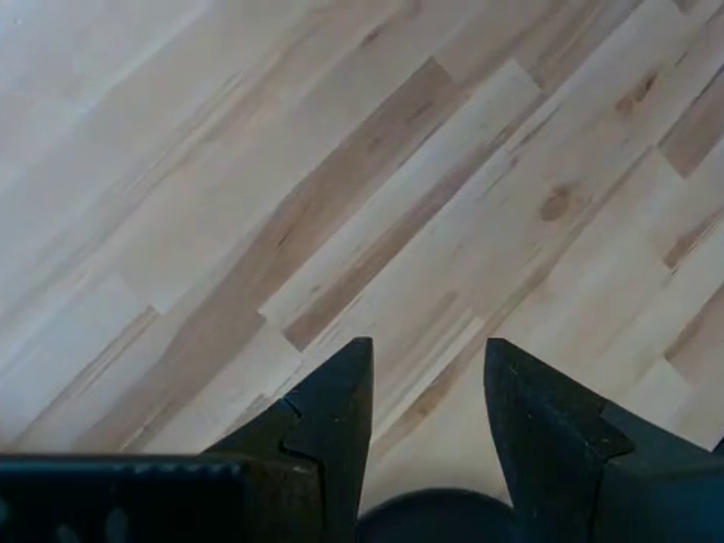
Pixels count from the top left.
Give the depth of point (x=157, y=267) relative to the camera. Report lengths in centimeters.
roughly 35.3 centimeters
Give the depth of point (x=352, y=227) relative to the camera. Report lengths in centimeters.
roughly 36.9 centimeters
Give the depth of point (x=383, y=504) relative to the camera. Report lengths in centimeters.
roughly 36.3 centimeters
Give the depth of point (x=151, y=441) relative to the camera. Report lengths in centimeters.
roughly 35.2 centimeters
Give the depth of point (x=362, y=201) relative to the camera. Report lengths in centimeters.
roughly 37.0 centimeters
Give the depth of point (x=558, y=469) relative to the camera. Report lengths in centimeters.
roughly 6.9 centimeters
